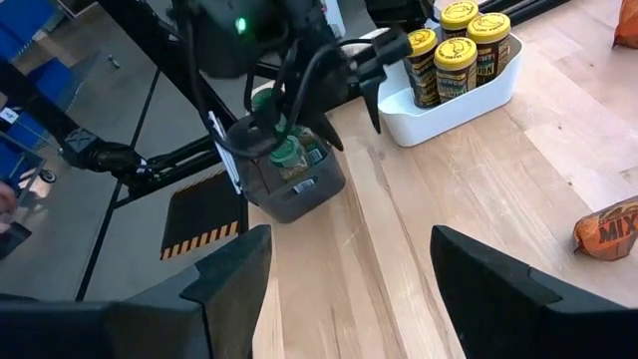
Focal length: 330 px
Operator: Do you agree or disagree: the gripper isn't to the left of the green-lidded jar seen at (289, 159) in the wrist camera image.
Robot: agree
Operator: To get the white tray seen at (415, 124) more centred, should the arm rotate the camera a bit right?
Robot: yes
